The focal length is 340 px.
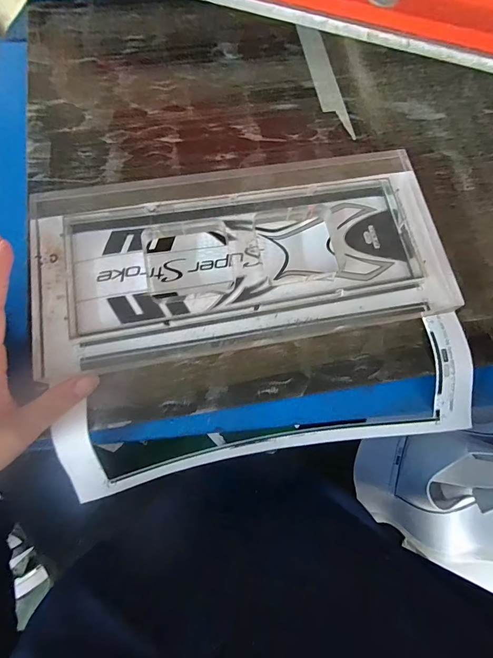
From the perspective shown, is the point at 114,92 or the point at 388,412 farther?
the point at 114,92

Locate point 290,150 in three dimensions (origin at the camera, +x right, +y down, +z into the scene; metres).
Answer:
(0.042, -0.170, 0.328)

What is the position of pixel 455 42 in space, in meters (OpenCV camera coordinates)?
(0.190, -0.259, 0.313)

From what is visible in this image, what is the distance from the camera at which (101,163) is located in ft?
1.025

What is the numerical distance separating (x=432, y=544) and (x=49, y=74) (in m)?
0.679

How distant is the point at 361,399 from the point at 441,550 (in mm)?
291

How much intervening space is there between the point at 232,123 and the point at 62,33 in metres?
0.201

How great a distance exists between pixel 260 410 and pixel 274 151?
24.1 centimetres

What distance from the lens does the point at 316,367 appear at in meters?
0.269

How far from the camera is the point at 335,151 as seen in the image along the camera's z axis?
0.332 meters

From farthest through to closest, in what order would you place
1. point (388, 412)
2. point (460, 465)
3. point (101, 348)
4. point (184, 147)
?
1. point (460, 465)
2. point (184, 147)
3. point (388, 412)
4. point (101, 348)

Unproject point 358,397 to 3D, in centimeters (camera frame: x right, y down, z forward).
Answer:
(9.6, 5.8, 29.5)

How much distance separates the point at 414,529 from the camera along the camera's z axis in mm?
449

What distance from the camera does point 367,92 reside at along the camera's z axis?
1.159ft

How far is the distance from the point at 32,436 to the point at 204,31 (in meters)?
0.422

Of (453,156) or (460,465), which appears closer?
(453,156)

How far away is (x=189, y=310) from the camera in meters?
0.267

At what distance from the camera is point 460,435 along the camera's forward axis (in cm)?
43.3

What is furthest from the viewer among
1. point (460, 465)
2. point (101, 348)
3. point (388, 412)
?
point (460, 465)

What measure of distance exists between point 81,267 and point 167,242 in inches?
2.77

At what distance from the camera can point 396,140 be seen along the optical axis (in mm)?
339

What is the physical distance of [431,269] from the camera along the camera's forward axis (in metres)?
0.286

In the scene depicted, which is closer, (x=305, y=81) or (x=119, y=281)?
(x=119, y=281)
